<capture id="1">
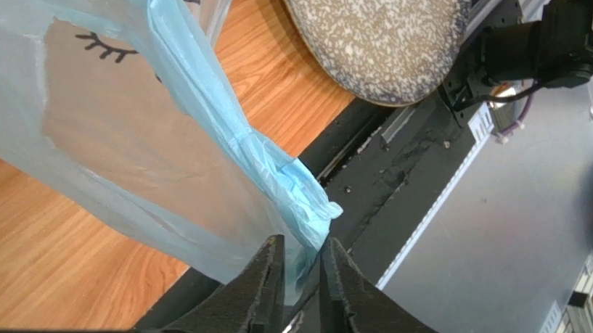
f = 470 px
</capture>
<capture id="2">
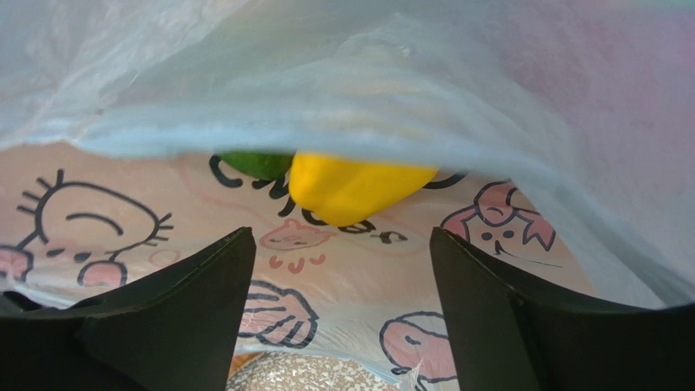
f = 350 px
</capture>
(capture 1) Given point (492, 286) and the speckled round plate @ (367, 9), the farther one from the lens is point (492, 286).
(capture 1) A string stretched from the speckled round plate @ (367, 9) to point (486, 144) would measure 25.0 cm.
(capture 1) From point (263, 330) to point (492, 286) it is 59.2 cm.
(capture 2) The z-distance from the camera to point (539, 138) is 20.8 cm.
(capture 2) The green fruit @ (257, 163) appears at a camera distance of 20.4 cm.
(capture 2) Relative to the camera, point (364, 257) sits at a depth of 22.5 cm.
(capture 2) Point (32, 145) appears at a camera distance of 22.6 cm.
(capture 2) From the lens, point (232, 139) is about 20.4 cm away.
